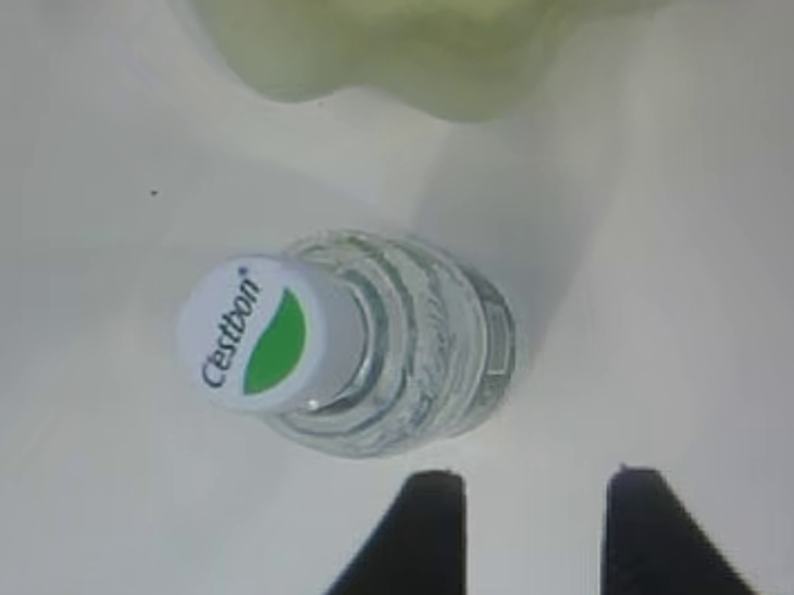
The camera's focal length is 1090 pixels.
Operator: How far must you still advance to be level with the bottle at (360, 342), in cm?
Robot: 10.5
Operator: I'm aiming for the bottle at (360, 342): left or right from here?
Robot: left
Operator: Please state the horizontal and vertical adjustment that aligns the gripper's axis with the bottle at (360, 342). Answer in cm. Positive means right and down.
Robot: -3.4, 2.4
